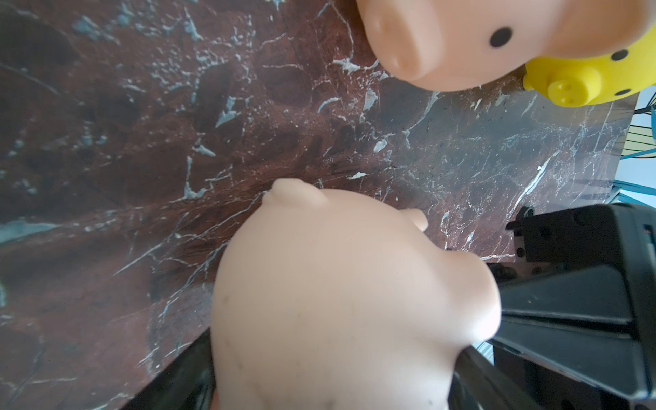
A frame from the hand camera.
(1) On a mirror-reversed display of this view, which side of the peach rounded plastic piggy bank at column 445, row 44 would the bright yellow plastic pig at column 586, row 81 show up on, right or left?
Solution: left
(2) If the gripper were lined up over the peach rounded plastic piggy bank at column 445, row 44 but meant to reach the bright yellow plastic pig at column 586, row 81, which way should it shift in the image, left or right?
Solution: right
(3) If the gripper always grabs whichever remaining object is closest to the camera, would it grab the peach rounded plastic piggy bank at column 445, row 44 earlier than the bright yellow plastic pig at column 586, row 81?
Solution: yes
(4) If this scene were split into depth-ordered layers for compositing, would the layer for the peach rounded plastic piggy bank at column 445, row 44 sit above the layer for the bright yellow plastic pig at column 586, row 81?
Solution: yes
